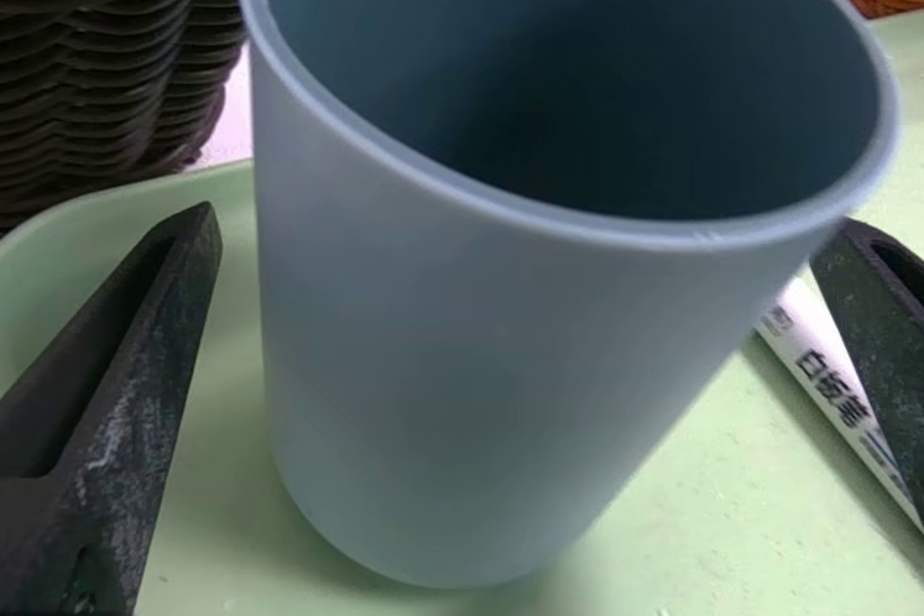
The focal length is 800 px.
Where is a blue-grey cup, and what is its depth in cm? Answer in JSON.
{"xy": [577, 103], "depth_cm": 12.9}
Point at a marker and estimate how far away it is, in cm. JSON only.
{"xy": [795, 329], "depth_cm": 18.4}
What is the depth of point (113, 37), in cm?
13.5
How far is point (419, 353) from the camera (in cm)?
8.2
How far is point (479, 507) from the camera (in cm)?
10.8
